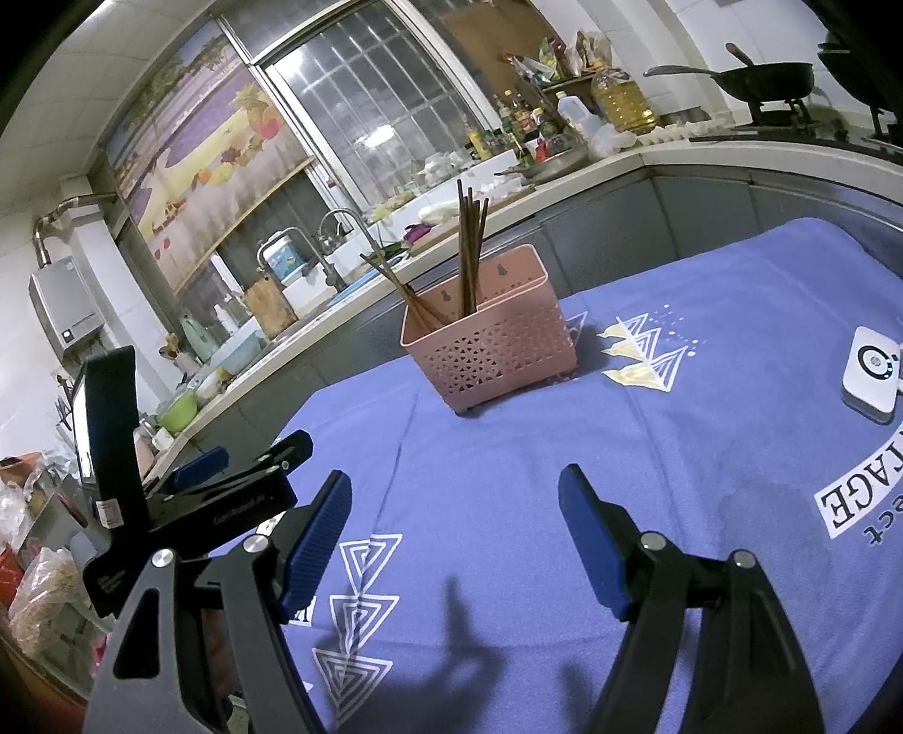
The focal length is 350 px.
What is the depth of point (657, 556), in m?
0.07
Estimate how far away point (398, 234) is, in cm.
126.3
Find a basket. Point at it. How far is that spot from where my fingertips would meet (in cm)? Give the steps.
Where the fingertips would meet: at (458, 482), depth ≈ 12.9 cm
Basket: at (515, 343), depth ≈ 33.8 cm
Forward = object depth − fingertip depth = 33.8 − 12.9 = 20.9 cm
Right of the fingertips ≈ 5.8 cm
Down from the fingertips ≈ -8.0 cm
Straight-line distance = √(forward² + right² + down²) = √(20.9² + 5.8² + (-8.0)²) = 23.1 cm
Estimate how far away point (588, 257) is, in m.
0.84
